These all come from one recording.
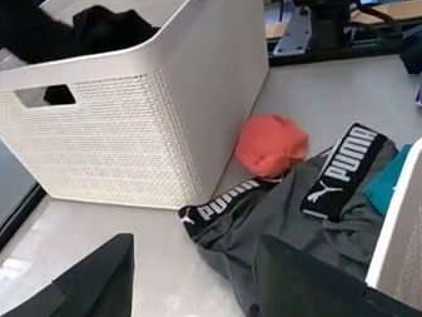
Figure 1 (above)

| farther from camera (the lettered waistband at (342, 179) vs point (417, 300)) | The lettered waistband at (342, 179) |
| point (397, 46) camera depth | 639 mm |
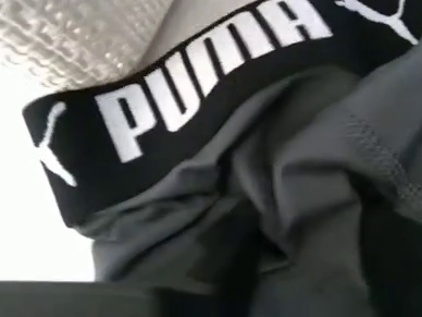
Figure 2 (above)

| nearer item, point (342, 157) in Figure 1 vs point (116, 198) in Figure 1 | Point (342, 157) in Figure 1 |
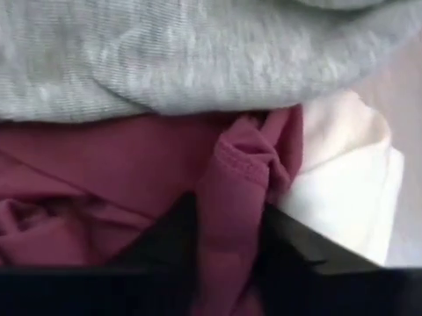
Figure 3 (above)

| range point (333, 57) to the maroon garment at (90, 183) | 91 mm |
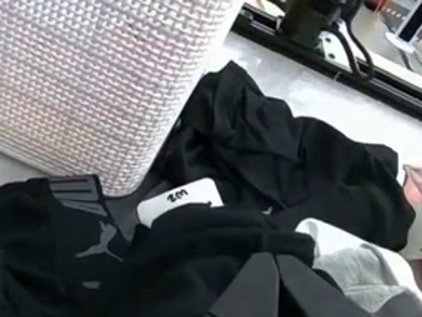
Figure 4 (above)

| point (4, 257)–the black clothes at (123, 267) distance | 49 mm |
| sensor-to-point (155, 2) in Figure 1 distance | 688 mm |
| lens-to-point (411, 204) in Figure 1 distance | 162 mm |
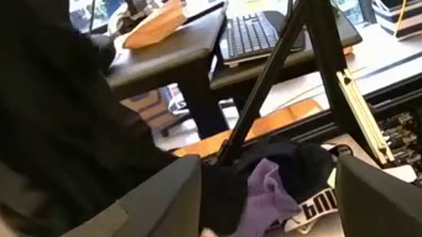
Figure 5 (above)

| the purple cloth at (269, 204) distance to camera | 475 mm |
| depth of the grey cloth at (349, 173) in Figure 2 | 92 mm |
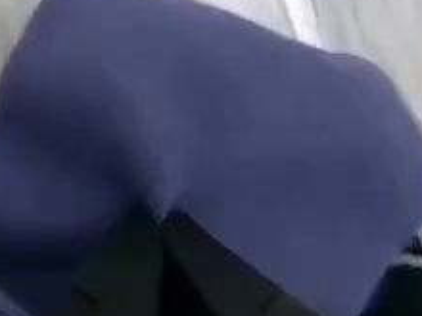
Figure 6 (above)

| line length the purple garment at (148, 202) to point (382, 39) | 85 mm |
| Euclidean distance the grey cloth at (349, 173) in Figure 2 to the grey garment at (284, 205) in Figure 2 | 20 mm |
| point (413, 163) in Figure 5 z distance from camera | 676 mm |
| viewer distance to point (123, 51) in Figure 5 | 1092 mm |
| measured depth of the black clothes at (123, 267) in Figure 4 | 202 mm |
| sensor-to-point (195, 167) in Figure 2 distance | 99 mm |
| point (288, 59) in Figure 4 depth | 605 mm |
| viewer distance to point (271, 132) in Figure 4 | 368 mm |
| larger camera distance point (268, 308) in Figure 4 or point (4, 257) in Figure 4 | Point (4, 257) in Figure 4 |
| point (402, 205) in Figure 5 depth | 72 mm |
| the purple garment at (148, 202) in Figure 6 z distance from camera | 101 mm |
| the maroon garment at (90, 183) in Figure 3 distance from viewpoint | 95 mm |
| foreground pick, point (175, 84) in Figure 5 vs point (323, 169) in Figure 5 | Point (323, 169) in Figure 5 |
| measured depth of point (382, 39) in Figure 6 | 159 mm |
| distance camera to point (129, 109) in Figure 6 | 105 mm |
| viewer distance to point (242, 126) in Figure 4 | 361 mm |
